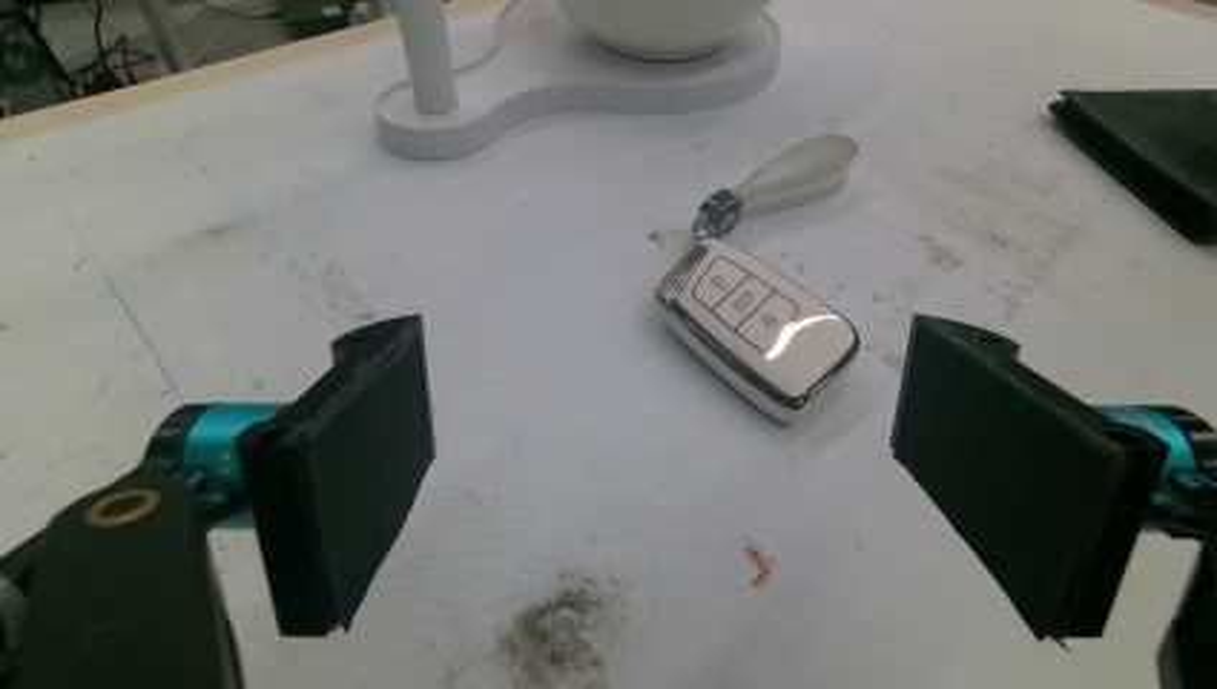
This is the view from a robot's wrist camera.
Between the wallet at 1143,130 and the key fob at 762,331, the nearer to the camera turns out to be the key fob.
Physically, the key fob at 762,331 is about 6 centimeters in length.
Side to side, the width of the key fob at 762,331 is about 4 centimeters.
